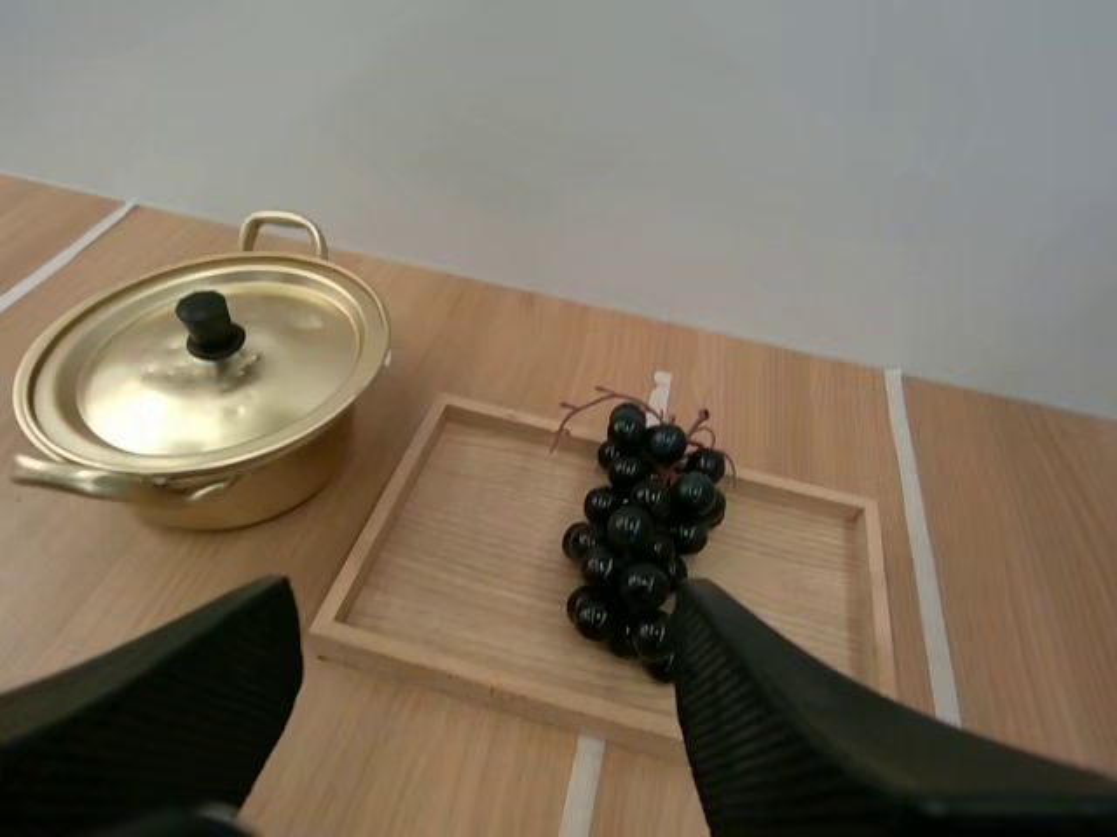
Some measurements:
If the camera can't move and both are equally far away, which of the black knob at pixel (215, 339) or the pot at pixel (192, 393) would need a more telephoto setting to fill the picture?
(a) the black knob
(b) the pot
=> (a) the black knob
Two boxes are each made to snugly fit one item, the pot at pixel (192, 393) or the black knob at pixel (215, 339). Which box is made for the pot at pixel (192, 393), the smaller box or the bigger box?
(a) the smaller box
(b) the bigger box
=> (b) the bigger box
